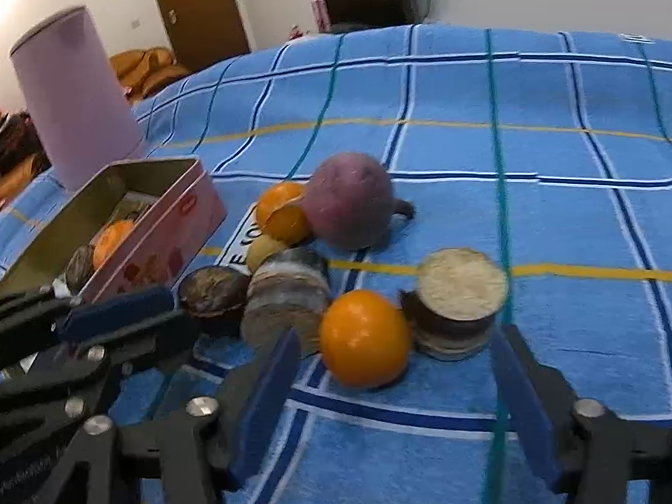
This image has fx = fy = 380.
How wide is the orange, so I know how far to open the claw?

Around 3.6 centimeters across.

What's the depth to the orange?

That's 13.4 centimeters.

